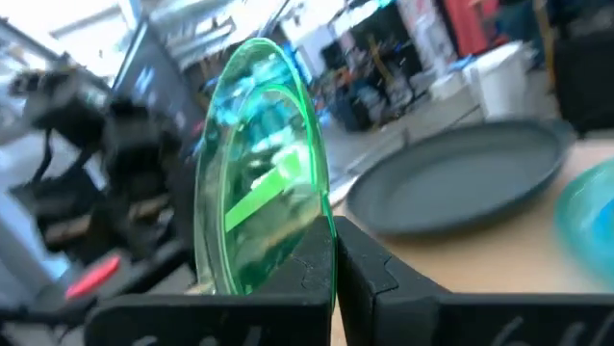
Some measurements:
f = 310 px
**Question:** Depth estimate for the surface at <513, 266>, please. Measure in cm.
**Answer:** 18.5 centimeters

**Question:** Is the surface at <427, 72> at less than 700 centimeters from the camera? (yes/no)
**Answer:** yes

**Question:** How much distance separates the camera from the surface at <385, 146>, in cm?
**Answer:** 361.7 centimeters

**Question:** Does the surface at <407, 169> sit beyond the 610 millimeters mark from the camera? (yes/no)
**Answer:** no

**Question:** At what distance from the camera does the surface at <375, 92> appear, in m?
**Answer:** 4.608 meters

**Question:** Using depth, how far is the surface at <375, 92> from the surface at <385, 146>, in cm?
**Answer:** 133.8 centimeters

